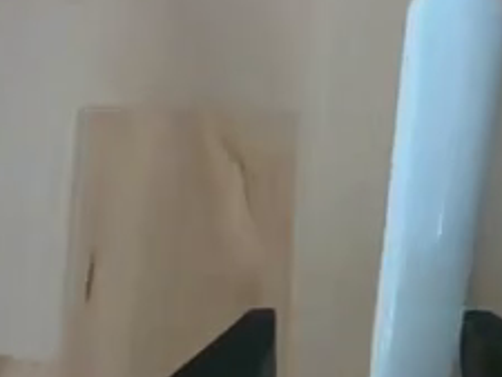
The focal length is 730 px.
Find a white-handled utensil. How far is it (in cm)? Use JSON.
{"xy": [433, 208], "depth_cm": 13.0}
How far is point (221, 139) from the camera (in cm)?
13.8
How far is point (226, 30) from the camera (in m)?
0.141
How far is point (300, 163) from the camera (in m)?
0.136
